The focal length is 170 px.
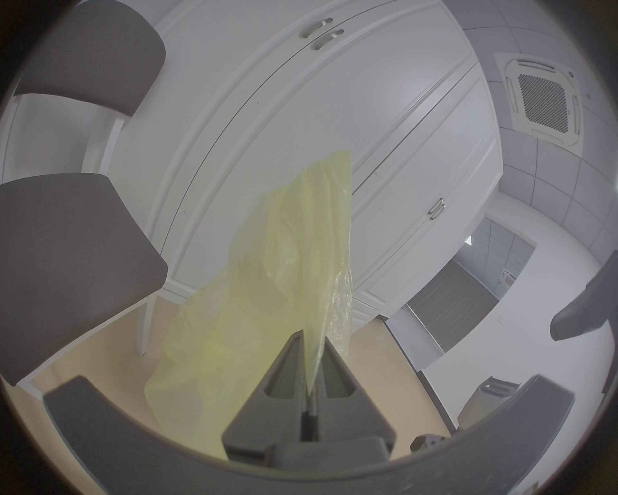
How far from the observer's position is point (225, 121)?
0.318 m

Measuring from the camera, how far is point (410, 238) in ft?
2.328

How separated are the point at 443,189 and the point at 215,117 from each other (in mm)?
881

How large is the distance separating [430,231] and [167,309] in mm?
1258

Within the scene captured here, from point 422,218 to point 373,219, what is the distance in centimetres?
28.6

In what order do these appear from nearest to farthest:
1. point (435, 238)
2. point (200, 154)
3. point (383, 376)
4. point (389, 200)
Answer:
point (200, 154), point (389, 200), point (435, 238), point (383, 376)

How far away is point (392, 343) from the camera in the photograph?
1.865 m

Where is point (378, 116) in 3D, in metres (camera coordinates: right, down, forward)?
(0.205, -0.388, 0.390)

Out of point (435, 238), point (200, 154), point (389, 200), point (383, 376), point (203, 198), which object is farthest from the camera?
point (383, 376)

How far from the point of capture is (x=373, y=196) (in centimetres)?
53.9

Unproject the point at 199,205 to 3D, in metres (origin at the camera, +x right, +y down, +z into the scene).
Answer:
(-0.307, -0.120, 0.409)

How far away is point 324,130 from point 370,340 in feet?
6.121

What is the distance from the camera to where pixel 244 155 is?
1.235 feet

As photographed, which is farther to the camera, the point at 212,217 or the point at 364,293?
the point at 364,293

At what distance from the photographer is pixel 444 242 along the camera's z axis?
2.673ft

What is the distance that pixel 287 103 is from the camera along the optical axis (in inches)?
13.05

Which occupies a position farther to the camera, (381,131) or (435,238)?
(435,238)

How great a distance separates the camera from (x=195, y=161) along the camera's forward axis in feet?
1.134

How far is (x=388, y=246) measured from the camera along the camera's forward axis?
0.696 m

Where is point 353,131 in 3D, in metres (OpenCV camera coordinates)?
(0.127, -0.330, 0.405)

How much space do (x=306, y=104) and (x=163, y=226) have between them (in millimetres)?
531

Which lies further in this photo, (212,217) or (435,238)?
(435,238)

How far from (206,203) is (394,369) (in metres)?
2.066
